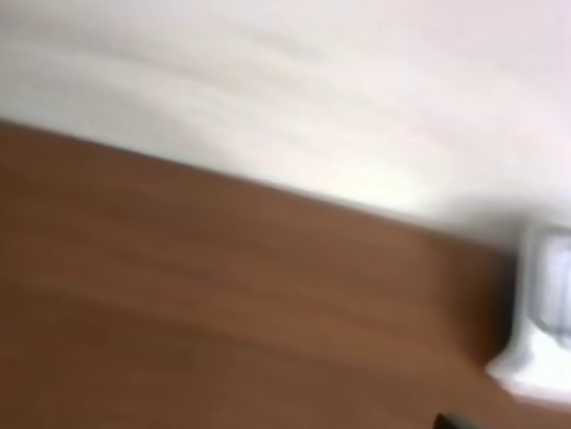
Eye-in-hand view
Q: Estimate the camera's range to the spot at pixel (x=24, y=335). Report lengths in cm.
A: I'd say 44.6 centimeters.
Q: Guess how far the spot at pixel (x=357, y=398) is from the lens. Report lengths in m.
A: 0.499 meters from the camera.
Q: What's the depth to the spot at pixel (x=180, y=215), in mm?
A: Its depth is about 536 millimeters.
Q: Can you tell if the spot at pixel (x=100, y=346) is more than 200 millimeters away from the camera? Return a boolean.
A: true
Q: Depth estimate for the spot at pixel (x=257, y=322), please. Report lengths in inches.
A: The depth is 19.9 inches.
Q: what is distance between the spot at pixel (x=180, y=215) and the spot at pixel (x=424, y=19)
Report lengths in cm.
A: approx 25.6 centimeters
